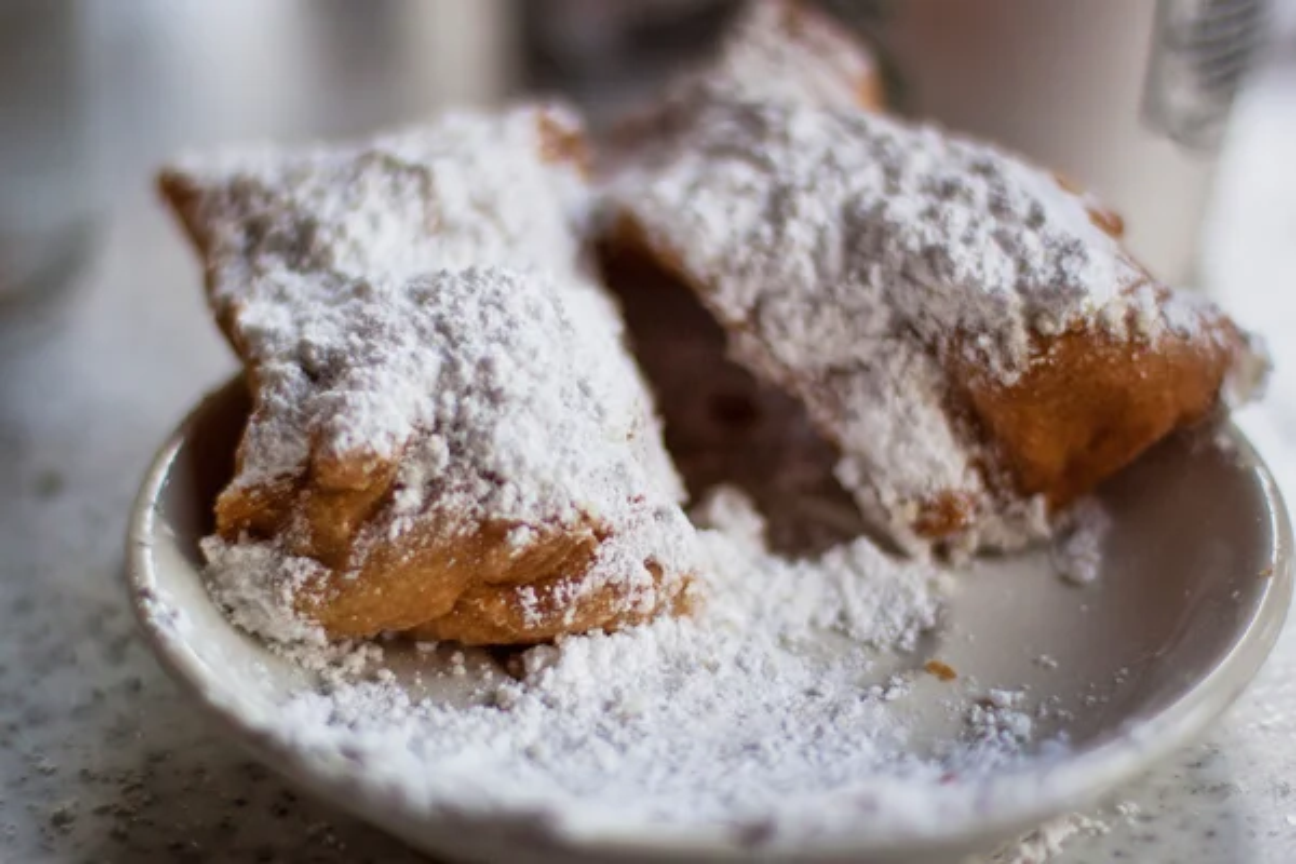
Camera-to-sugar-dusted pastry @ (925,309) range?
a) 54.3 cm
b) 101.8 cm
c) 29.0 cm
c
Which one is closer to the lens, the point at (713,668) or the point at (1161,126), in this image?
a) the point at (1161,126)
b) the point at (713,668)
b
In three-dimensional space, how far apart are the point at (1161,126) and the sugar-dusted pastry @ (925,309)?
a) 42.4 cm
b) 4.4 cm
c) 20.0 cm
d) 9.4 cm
d
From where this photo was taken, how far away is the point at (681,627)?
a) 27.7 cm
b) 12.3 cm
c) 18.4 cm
a
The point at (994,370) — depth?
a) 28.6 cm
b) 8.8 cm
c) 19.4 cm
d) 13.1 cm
a
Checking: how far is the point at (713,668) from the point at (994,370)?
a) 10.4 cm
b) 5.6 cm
b
